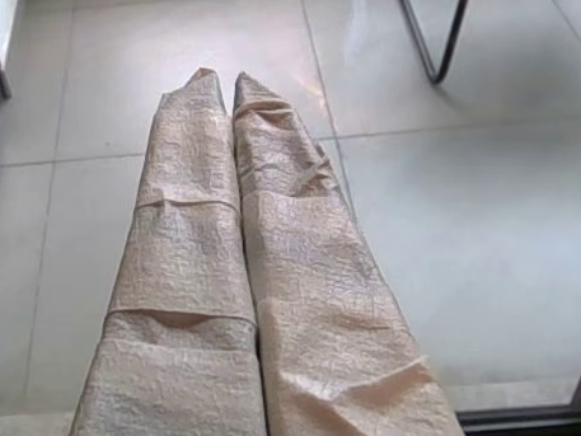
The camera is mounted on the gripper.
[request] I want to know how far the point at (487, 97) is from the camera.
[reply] Roughly 159.7 centimeters from the viewpoint.
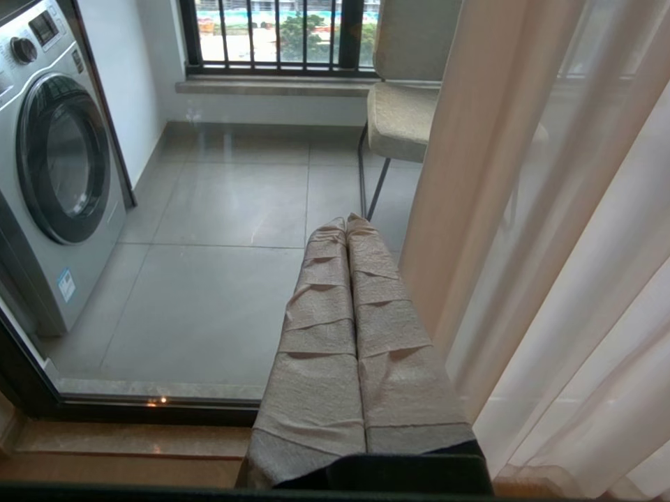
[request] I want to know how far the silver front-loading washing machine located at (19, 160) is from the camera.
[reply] Roughly 96.0 centimeters from the viewpoint.
